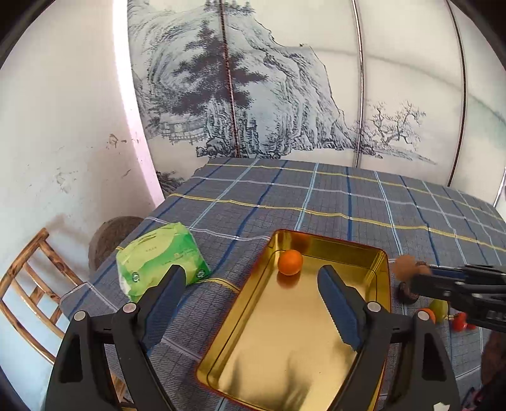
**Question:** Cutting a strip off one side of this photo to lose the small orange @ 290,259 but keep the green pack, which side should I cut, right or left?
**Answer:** right

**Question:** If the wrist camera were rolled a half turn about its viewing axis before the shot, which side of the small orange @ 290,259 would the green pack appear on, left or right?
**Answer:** right

